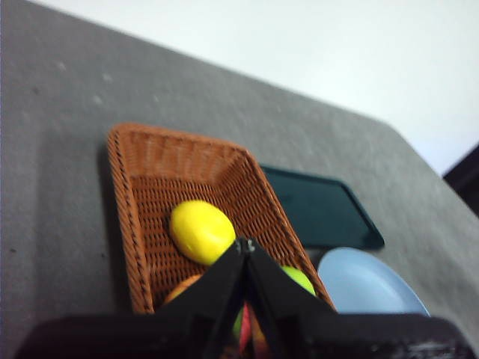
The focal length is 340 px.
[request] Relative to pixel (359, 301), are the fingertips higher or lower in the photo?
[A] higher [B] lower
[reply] A
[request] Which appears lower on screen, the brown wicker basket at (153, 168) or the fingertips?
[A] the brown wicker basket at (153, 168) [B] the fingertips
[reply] B
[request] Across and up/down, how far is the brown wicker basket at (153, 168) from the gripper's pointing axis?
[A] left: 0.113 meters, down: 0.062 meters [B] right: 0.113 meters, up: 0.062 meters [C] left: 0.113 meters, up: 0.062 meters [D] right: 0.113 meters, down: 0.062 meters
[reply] A
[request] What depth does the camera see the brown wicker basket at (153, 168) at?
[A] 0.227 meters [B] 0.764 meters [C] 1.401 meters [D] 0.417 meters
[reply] D
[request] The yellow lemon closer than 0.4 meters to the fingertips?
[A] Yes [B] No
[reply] A
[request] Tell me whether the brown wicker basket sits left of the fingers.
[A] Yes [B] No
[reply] A
